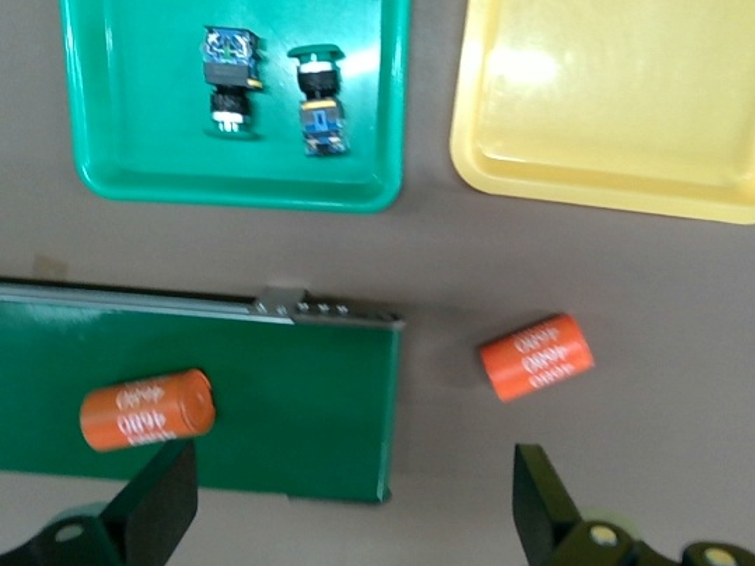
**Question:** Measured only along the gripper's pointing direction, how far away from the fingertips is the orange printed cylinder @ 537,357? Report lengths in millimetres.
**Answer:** ~264 mm

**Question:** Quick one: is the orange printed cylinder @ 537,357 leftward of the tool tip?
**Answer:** No

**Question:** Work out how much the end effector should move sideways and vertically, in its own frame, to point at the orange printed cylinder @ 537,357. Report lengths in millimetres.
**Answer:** 126 mm right, 49 mm down

